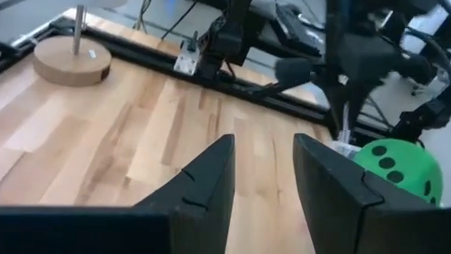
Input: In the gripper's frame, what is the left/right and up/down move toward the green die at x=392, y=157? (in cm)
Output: In the end effector's frame, pointing the fingers straight at the green die at x=392, y=157 calls for a shift of 16.2 cm to the right and 12.7 cm down.
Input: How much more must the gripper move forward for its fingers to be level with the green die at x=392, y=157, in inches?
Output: 7.5 in ahead.
